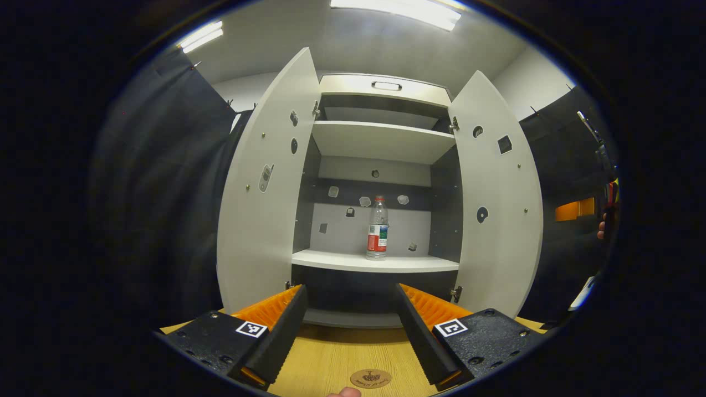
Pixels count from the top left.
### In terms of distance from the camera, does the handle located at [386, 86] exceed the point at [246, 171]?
Yes.

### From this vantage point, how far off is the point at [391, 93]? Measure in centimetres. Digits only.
50.3

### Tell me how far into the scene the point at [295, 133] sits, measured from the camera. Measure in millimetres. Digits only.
368

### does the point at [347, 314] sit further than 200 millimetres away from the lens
Yes.

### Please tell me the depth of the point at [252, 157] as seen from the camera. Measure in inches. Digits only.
8.8

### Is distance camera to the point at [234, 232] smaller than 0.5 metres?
Yes.

